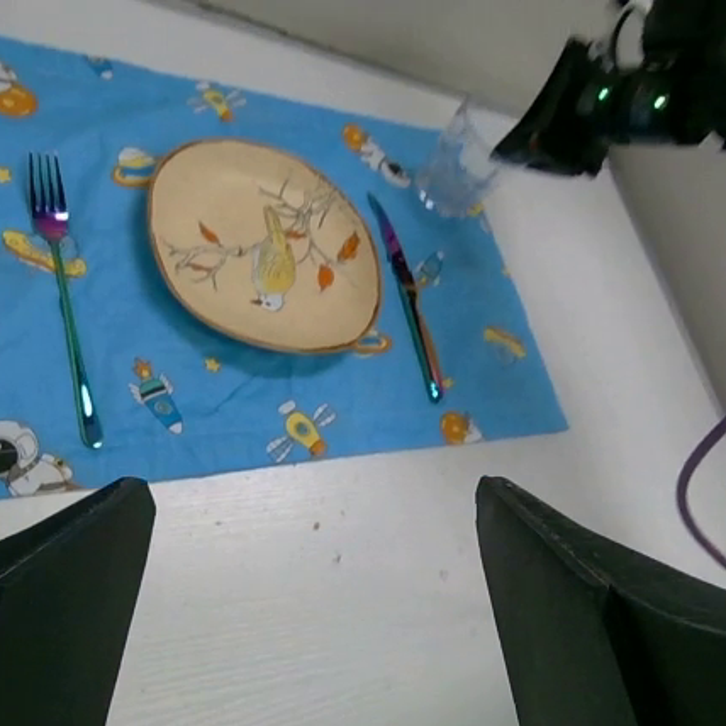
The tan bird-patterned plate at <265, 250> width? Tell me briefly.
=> That'd be about 0.191 metres.
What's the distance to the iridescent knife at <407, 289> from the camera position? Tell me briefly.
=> 0.598 metres from the camera.
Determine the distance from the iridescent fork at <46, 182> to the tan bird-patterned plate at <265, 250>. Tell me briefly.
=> Around 0.164 metres, point to point.
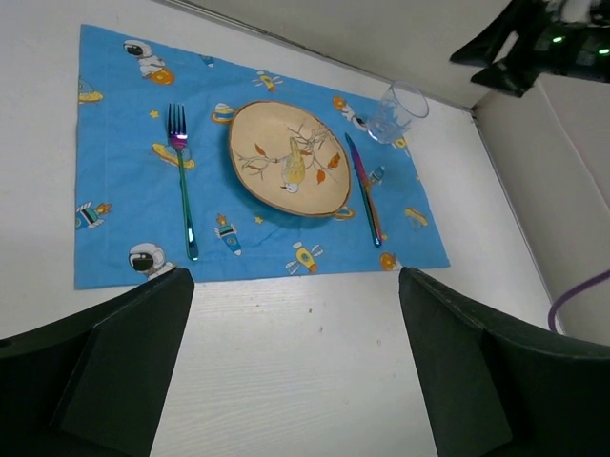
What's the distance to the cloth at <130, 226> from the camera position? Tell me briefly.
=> 0.399 metres from the camera.
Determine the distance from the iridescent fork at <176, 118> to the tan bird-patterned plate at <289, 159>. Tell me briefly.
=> Around 0.163 metres, point to point.
